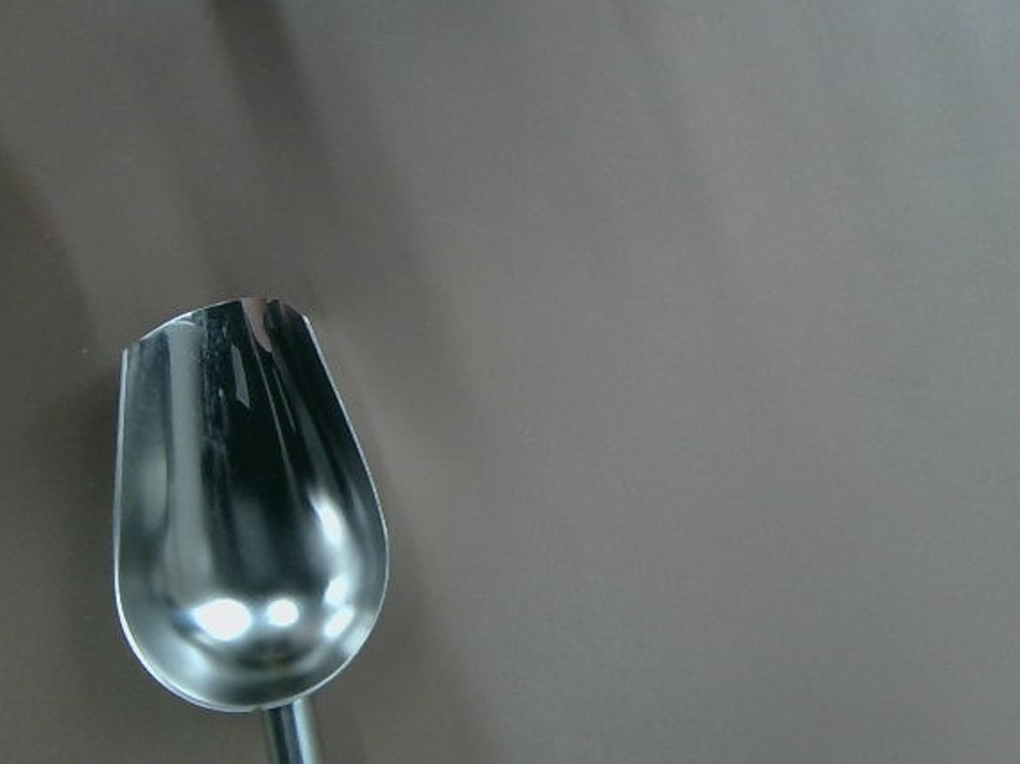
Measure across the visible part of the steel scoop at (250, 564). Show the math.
True size ~ 14.9 cm
Edges: (250, 298), (250, 711)
Size in pixels = 711 - 298 = 413 px
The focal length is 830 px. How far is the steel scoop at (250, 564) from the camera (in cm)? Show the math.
Depth = focal length * true size / size in pixels = 830 * 14.9 / 413 = 29.9 cm
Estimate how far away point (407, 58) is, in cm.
33.3
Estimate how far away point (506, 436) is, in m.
0.340
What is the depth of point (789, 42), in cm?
34.3
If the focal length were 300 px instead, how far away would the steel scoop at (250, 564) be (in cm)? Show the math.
Depth = focal length * true size / size in pixels = 300 * 14.9 / 413 = 10.8 cm
